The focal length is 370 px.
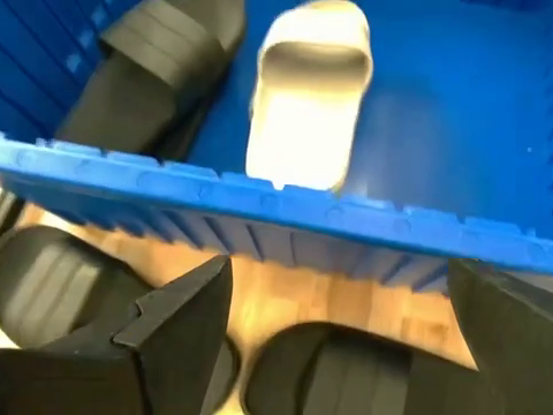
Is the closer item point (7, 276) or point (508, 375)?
point (508, 375)

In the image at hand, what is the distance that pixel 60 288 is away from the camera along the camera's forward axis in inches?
12.65

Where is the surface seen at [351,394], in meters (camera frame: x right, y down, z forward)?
(0.063, 0.155, 0.301)

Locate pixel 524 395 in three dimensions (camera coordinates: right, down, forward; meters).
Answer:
(0.051, 0.038, 0.070)

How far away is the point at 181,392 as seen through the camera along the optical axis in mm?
74

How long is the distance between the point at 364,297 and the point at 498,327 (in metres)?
0.297

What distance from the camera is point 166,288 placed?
84 millimetres

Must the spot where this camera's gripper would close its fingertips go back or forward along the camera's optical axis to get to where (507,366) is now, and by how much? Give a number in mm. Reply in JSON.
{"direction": "back", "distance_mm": 32}

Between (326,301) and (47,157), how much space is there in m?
0.267

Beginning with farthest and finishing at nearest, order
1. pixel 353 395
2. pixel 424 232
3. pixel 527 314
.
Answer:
pixel 353 395 → pixel 424 232 → pixel 527 314

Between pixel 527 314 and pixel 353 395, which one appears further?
pixel 353 395

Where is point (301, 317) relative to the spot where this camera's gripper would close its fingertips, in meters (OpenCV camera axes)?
(0.003, 0.085, 0.248)

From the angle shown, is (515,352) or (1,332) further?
(1,332)

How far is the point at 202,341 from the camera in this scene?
0.272 ft

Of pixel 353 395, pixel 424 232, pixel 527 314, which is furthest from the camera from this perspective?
pixel 353 395

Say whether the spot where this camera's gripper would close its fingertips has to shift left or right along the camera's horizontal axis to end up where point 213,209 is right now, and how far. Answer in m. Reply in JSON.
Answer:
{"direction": "left", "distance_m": 0.048}

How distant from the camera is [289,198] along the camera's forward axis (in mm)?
160

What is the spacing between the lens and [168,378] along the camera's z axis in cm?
6.9

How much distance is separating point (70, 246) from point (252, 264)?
0.158 meters

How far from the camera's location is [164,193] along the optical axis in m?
0.165

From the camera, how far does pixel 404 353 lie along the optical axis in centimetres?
30.8

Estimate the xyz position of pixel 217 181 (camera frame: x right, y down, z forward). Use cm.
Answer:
(-2.5, -1.1, 16.4)

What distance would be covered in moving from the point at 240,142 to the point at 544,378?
0.329 metres

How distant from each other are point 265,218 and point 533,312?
10.7cm

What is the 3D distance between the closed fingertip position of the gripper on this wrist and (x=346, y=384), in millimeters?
236

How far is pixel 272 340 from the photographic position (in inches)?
13.18
